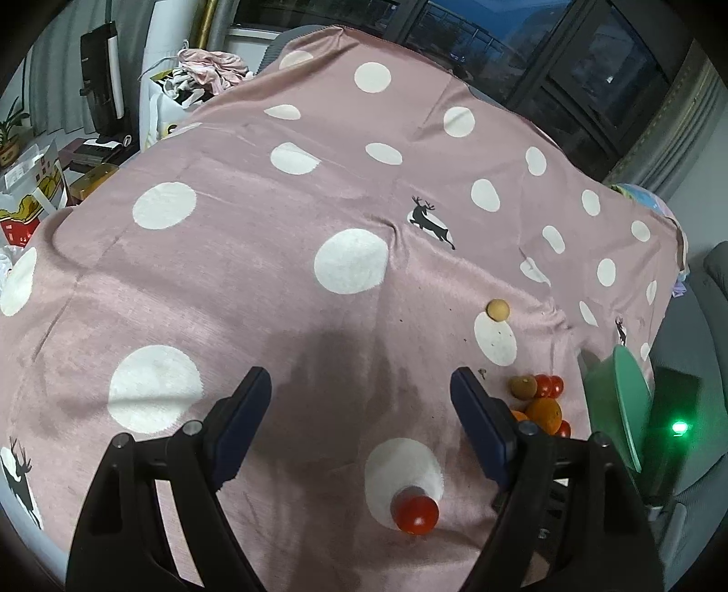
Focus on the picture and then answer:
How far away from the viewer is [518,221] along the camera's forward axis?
45.8 cm

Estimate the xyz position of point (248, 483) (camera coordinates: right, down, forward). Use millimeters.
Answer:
(-66, 105, 122)

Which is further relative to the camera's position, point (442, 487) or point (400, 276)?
point (400, 276)

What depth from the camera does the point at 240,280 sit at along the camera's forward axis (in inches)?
7.94

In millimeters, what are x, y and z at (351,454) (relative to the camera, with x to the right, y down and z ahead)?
(-8, 99, 156)

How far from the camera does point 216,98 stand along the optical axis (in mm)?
356

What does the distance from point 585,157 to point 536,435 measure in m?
1.714

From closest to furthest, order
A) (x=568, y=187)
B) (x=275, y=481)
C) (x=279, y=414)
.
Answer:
(x=275, y=481) → (x=279, y=414) → (x=568, y=187)

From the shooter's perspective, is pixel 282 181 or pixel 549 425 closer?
pixel 549 425

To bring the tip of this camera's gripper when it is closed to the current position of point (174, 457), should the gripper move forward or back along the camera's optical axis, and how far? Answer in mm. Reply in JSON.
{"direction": "back", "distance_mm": 75}

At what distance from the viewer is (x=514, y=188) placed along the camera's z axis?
0.468 metres

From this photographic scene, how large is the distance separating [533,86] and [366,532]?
54.14 inches

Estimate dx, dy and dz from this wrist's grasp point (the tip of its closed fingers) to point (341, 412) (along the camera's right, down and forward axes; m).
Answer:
(-0.015, 0.039, 0.040)

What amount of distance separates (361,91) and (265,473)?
569 millimetres

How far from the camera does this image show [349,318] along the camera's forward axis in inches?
7.81

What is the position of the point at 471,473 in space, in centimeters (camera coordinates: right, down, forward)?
(8.5, 14.0, 17.8)

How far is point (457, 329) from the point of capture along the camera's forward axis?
26.7 cm

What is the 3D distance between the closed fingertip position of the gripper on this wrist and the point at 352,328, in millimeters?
64

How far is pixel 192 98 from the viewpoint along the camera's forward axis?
34.3cm

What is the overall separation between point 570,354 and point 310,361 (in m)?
0.314

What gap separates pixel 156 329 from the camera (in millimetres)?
152

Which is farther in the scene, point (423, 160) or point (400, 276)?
point (423, 160)

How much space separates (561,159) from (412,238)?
1.806 ft

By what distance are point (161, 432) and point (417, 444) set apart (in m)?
0.170

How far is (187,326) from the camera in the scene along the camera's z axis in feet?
0.538

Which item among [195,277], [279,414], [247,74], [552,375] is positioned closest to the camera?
[279,414]

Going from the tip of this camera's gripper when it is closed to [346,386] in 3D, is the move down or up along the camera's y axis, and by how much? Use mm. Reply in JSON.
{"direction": "down", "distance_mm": 24}
